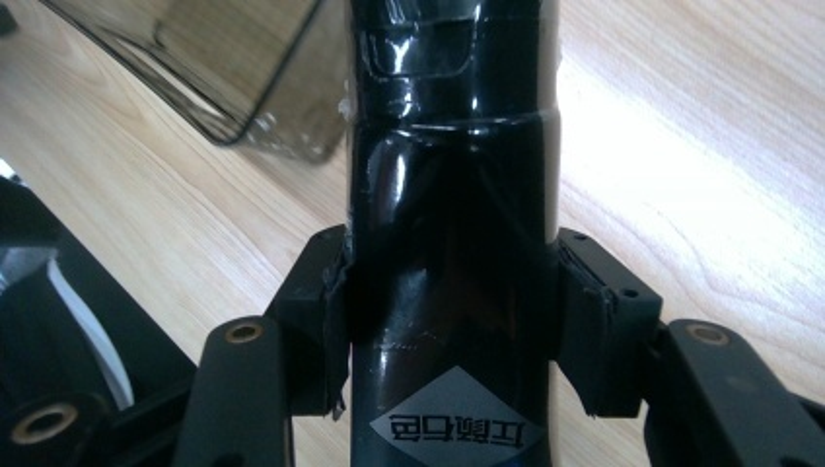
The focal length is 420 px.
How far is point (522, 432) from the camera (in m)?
0.081
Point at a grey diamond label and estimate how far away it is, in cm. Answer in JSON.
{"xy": [454, 427], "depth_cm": 8.0}
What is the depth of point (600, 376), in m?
0.074
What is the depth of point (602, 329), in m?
0.072
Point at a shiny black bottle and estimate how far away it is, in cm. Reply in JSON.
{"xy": [454, 137], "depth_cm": 7.1}
